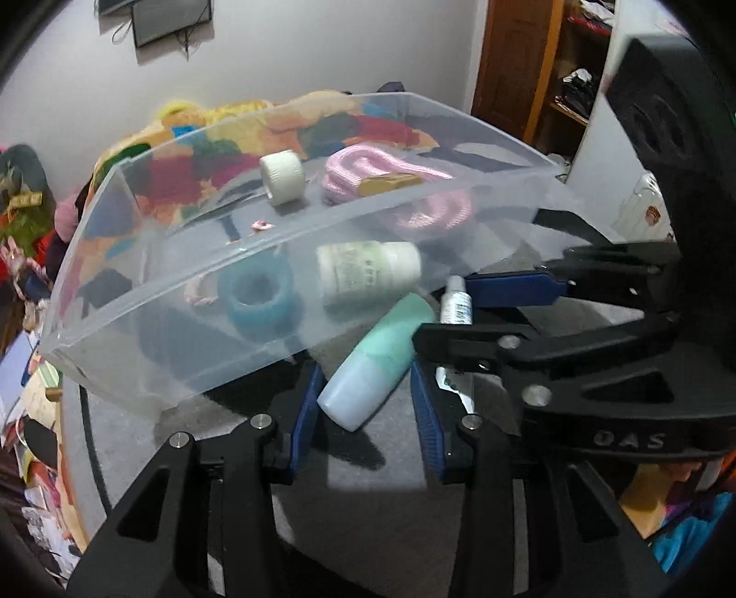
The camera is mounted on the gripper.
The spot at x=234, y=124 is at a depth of 15.7 centimeters.
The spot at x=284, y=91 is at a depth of 125.8 centimeters.
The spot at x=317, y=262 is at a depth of 9.1 centimeters.
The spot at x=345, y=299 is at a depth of 11.7 centimeters.
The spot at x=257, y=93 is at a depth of 118.0 centimeters.
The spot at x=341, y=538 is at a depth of 8.0 centimeters.
